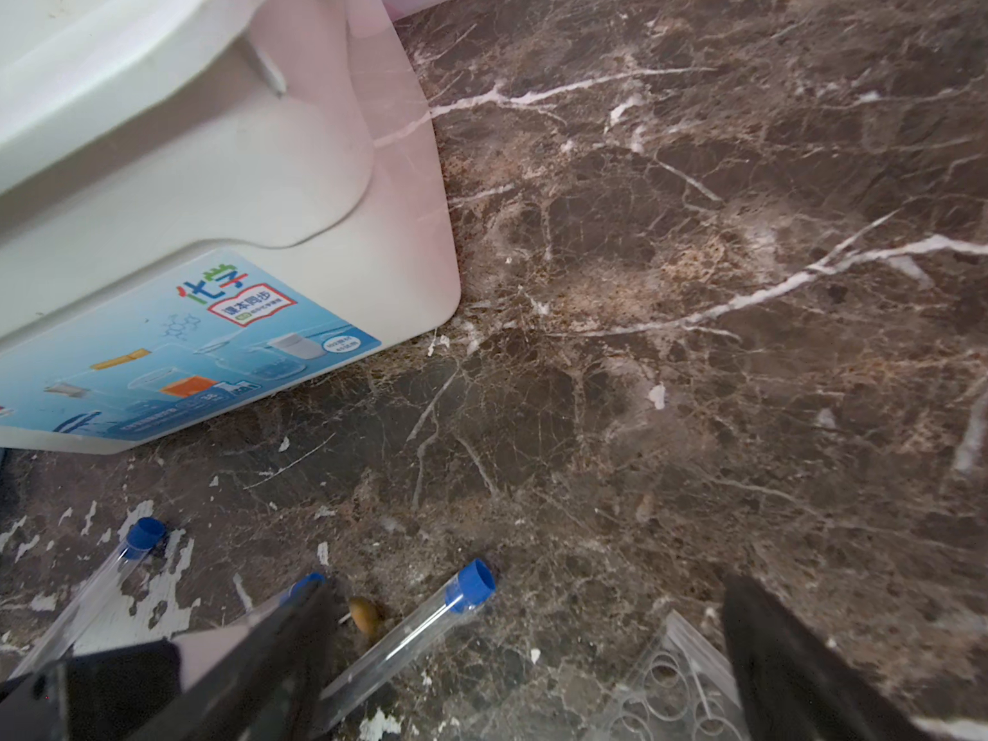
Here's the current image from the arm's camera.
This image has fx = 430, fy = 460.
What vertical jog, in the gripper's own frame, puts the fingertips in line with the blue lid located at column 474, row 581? Down 8.0 cm
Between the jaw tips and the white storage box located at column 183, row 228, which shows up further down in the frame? The jaw tips
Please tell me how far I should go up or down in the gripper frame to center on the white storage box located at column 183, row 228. Up 6.0 cm
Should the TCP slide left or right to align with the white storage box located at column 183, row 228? Left
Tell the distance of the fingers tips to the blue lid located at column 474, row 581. 10.6 cm
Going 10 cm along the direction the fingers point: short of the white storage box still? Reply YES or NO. NO
